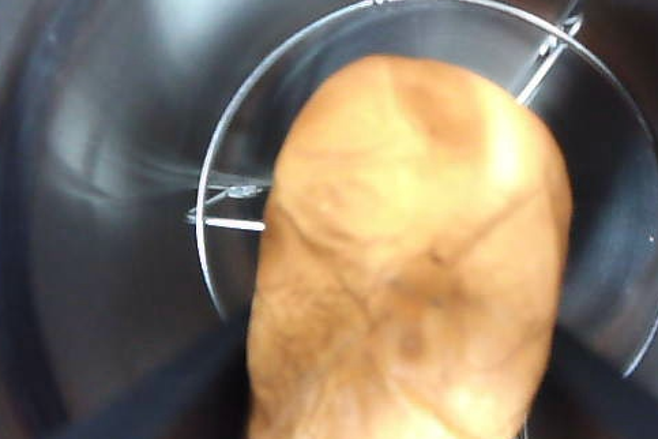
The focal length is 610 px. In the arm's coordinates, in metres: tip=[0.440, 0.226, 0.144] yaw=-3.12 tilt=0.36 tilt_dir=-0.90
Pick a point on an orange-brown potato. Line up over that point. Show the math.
Orange-brown potato: at (414, 297)
Going straight down, the gripper lands at: (387, 320)
Offset right in the image ≈ 0.010 m
Offset up in the image ≈ 0.015 m
Image right, in the arm's axes = (cos(yaw), sin(yaw)) = (cos(-3.12), sin(-3.12)) = (-1.000, -0.022)
Image up, in the arm's axes = (-sin(yaw), cos(yaw)) = (0.022, -1.000)
Move = offset right · image right + offset up · image up = 0.010 · (-1.000, -0.022) + 0.015 · (0.022, -1.000) = (-0.010, -0.015) m
Goal = tip + move = (0.440, 0.226) + (-0.010, -0.015) = (0.430, 0.211) m
Length of the move = √((-0.010)² + (-0.015)²) = 0.018 m
Lined up before moving (within 0.02 m)? 0.018 < 0.02, so yes
